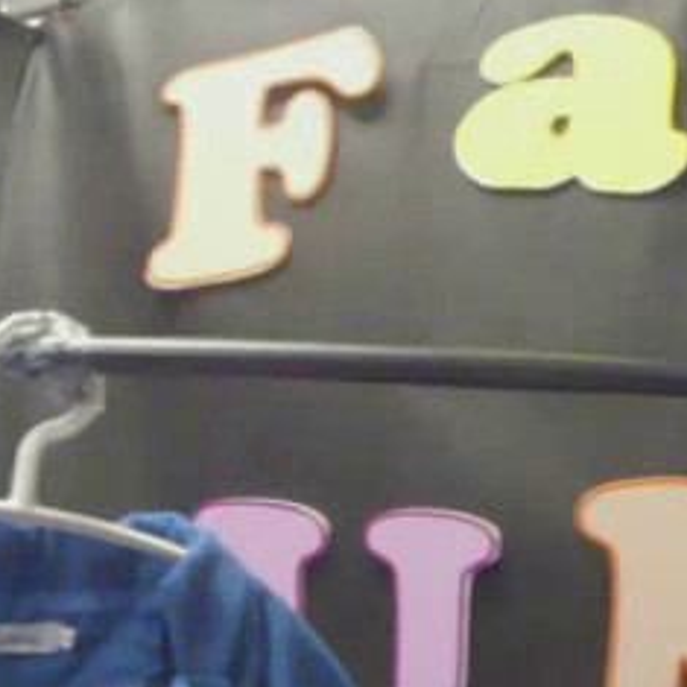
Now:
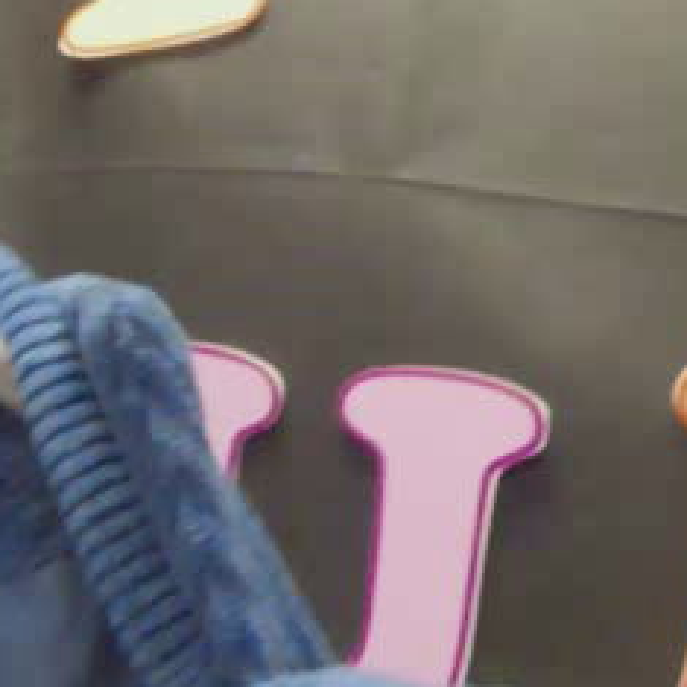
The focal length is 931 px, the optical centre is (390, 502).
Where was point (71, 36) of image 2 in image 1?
[153, 270]
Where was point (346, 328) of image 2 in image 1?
[364, 484]
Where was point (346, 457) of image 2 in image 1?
[373, 572]
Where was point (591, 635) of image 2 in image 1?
[544, 680]
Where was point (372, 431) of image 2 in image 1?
[387, 554]
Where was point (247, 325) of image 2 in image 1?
[300, 488]
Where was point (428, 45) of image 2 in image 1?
[403, 272]
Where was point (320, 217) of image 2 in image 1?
[341, 407]
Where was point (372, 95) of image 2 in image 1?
[368, 314]
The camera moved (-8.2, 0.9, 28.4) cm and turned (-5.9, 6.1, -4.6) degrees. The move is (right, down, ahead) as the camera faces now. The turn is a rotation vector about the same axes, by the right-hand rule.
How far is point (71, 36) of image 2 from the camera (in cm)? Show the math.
Match in image 1: (153, 270)
Lens distortion: too large to triangulate
Depth ≈ 64.0 cm
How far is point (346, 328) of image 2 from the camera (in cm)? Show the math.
Match in image 1: (364, 484)
Lens distortion: too large to triangulate
Depth ≈ 57.4 cm
